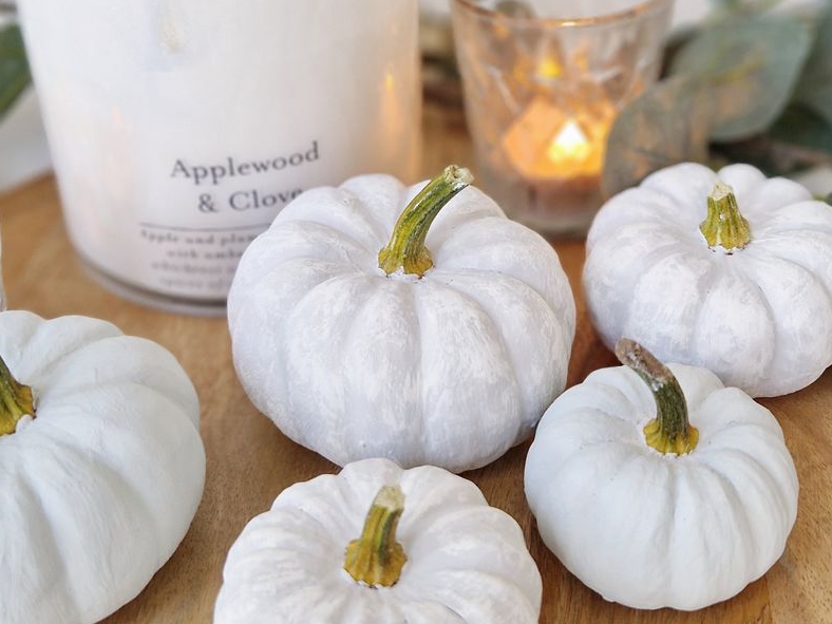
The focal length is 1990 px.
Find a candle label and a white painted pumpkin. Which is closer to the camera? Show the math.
Candle label: at (227, 201), depth ≈ 50.5 cm
White painted pumpkin: at (14, 481), depth ≈ 41.4 cm
Comparison: 41.4 < 50.5
Answer: white painted pumpkin
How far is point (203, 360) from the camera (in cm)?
50.9
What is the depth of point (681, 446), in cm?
42.6
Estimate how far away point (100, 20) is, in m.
0.478
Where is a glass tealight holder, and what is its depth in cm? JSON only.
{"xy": [554, 62], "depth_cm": 54.2}
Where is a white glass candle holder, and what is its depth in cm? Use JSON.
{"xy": [214, 29], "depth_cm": 47.5}
